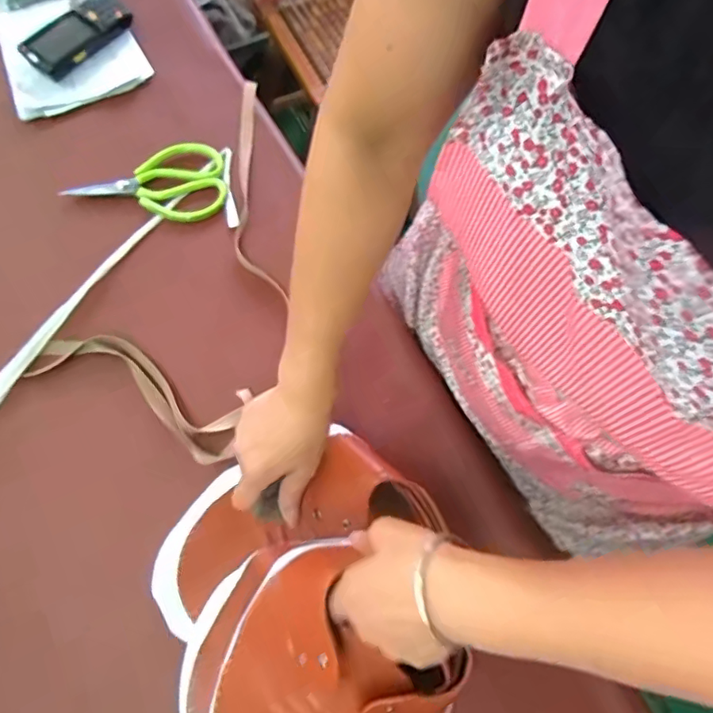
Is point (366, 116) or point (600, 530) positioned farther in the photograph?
point (600, 530)

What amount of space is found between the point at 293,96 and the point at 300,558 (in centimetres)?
114.0

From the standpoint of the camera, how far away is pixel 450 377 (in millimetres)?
605

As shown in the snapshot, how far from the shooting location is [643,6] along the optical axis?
0.18m

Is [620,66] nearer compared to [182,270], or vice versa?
[620,66]

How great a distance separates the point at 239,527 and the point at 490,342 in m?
0.29

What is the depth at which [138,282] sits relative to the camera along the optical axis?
59.4cm

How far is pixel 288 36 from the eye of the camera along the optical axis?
956 millimetres

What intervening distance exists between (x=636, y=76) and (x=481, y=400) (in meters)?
0.35

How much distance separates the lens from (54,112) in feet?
2.13

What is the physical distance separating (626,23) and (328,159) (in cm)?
21.7

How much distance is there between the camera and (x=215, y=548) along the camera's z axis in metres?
0.52

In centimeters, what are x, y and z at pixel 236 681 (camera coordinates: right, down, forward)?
(-10.1, 26.1, 47.7)

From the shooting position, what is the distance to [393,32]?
0.28 m

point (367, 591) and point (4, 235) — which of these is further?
point (4, 235)

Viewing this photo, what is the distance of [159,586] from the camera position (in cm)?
51.5

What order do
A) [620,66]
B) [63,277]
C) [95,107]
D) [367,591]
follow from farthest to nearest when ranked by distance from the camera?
[63,277], [95,107], [367,591], [620,66]

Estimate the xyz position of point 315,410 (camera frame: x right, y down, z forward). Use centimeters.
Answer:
(-3.7, 4.3, 47.7)

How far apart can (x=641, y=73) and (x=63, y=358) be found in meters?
0.56

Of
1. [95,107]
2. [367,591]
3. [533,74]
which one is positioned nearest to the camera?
[533,74]

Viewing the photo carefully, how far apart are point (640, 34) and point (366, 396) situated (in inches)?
17.37

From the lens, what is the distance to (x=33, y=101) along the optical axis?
2.086 feet

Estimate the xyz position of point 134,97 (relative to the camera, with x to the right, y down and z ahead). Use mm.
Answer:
(-294, -343, 672)
